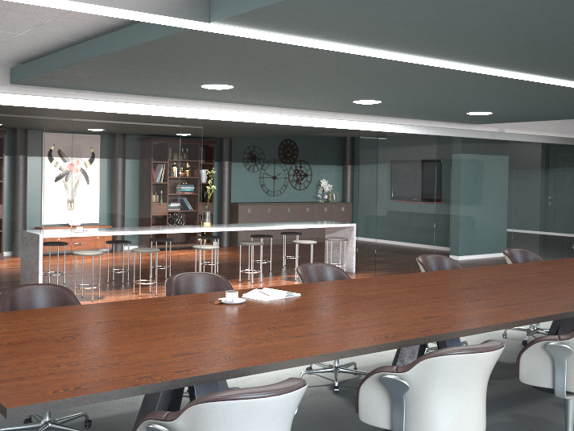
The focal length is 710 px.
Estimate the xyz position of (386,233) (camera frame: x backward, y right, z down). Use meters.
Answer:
(-8.19, 1.12, 0.20)

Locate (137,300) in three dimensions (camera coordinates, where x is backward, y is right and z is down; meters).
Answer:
(-3.66, -0.77, 0.44)

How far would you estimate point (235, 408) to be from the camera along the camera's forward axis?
2006mm

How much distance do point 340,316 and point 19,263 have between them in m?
3.25

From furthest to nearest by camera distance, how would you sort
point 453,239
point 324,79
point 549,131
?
1. point 549,131
2. point 453,239
3. point 324,79

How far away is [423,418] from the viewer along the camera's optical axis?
8.83ft

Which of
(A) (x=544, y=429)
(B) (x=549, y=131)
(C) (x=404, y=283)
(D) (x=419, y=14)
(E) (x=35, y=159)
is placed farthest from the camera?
(B) (x=549, y=131)

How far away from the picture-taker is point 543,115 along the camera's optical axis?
24.7 ft

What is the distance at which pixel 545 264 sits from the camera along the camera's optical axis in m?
5.71

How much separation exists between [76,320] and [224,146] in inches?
413

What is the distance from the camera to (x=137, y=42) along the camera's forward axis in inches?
144

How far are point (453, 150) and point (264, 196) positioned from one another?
20.0 feet

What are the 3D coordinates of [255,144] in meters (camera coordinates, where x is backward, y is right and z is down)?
(-14.17, -0.63, -1.41)

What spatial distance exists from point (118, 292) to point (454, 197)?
4544 millimetres

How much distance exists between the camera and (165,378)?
2302mm

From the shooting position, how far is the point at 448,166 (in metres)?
8.80

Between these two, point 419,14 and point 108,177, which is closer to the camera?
point 419,14

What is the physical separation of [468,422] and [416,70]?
2421 mm

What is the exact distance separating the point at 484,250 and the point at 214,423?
779cm

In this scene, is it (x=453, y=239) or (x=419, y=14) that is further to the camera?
(x=453, y=239)

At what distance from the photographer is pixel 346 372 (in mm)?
4773

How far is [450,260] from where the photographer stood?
573 cm

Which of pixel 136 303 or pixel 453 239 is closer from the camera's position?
pixel 136 303
